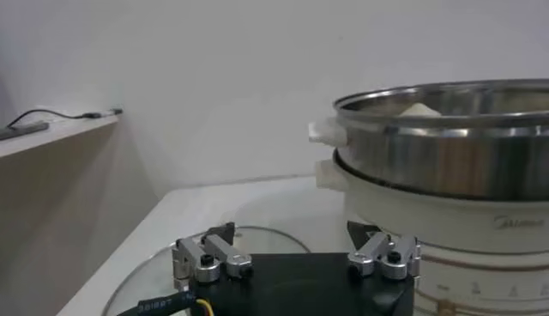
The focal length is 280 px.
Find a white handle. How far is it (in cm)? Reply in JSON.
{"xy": [327, 131], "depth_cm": 34.3}
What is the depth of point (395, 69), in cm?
64.6
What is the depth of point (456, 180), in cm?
24.5
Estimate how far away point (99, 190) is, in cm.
76.6
